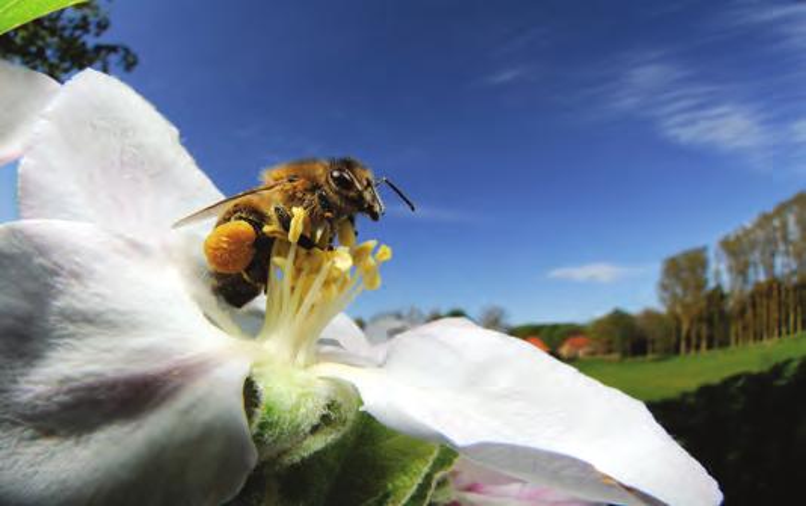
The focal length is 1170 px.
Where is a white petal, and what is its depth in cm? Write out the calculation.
Location: (109, 162)
Endpoints: (35, 135), (215, 201)
Span in the image = √((215 - 35)² + (201 - 135)²) = 192 px
Real span ≈ 1.1 cm
Depth = focal length · real span / span in the image = 1170 · 1.1 / 192 = 6.7 cm
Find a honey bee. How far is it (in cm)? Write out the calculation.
Location: (273, 218)
Endpoints: (207, 260), (370, 172)
Span in the image = √((370 - 207)² + (260 - 172)²) = 185 px
Real span ≈ 1.2 cm
Depth = focal length · real span / span in the image = 1170 · 1.2 / 185 = 7.6 cm
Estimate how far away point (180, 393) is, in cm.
5.9
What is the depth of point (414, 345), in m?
0.071
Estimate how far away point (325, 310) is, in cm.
7.3
